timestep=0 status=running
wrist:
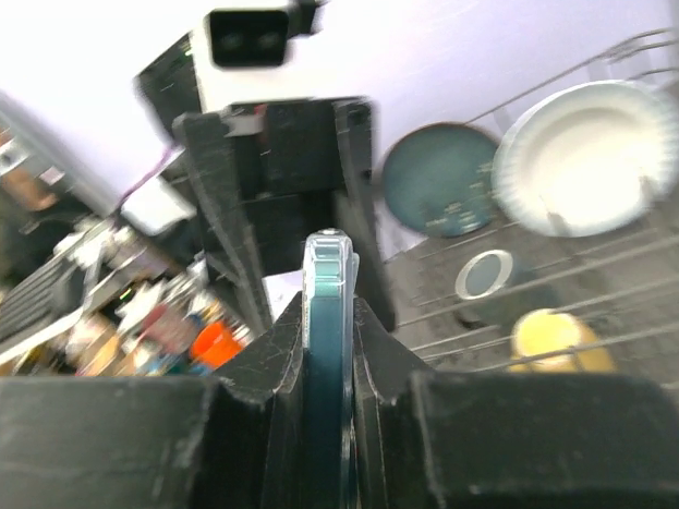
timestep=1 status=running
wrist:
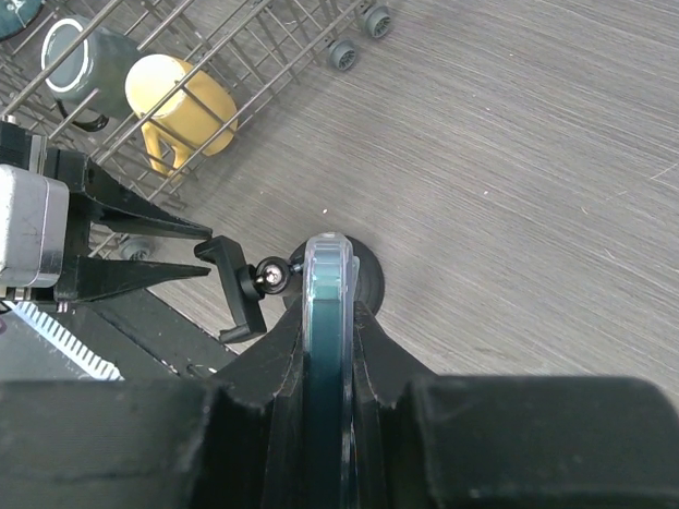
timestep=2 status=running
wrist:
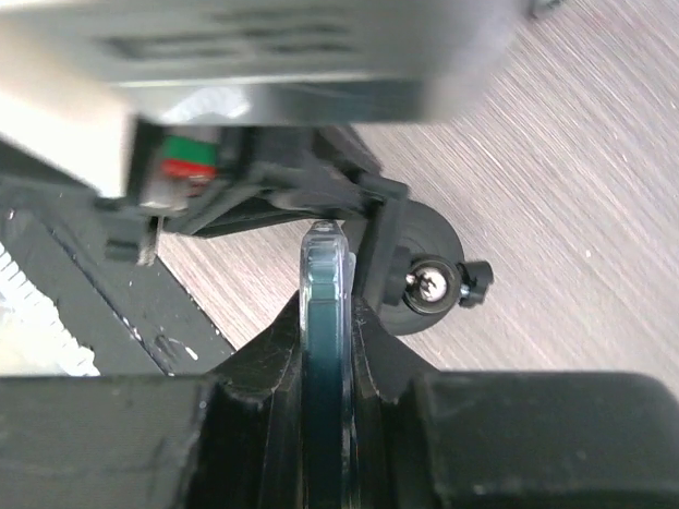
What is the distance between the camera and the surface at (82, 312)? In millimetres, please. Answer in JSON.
{"value_mm": 376}
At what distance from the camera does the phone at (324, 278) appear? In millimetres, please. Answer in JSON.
{"value_mm": 94}
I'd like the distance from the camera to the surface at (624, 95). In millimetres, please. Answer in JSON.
{"value_mm": 375}
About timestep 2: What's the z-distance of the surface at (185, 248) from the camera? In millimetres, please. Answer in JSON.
{"value_mm": 378}
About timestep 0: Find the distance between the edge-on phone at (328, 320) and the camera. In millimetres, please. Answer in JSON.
{"value_mm": 95}
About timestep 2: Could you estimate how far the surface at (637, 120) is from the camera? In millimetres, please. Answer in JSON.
{"value_mm": 374}
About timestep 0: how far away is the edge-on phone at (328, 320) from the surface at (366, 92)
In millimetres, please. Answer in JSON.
{"value_mm": 727}
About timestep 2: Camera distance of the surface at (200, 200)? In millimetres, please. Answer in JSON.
{"value_mm": 95}
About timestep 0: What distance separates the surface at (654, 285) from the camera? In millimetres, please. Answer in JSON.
{"value_mm": 510}
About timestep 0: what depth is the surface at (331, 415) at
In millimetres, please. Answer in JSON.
{"value_mm": 93}
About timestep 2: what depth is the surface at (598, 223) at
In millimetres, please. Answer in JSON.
{"value_mm": 372}
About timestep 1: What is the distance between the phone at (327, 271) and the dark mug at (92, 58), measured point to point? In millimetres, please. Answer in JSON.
{"value_mm": 434}
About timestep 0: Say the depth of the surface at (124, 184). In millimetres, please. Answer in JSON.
{"value_mm": 769}
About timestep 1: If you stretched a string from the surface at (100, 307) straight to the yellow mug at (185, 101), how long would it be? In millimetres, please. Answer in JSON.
{"value_mm": 303}
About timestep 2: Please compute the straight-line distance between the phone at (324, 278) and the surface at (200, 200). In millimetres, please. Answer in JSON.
{"value_mm": 33}
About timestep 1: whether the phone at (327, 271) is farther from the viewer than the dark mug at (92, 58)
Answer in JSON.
{"value": false}
